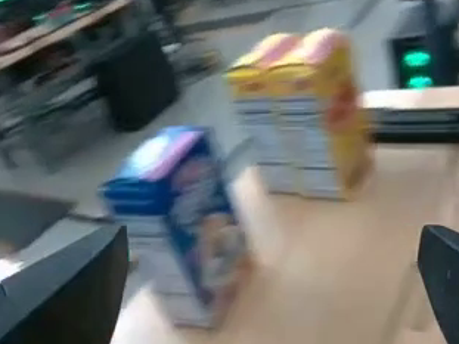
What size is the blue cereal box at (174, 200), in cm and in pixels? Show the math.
True size: about 12.3 cm
Opposite edges: (143, 143), (230, 301)
Size in the image = sqrt((230 - 143)^2 + (301 - 143)^2) = 180 px
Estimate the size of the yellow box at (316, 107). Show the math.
True size: about 13.0 cm
Opposite edges: (302, 40), (336, 196)
Size in the image = sqrt((336 - 302)^2 + (196 - 40)^2) = 160 px
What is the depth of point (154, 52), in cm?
366.3
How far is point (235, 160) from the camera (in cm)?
270.1
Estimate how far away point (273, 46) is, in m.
0.41
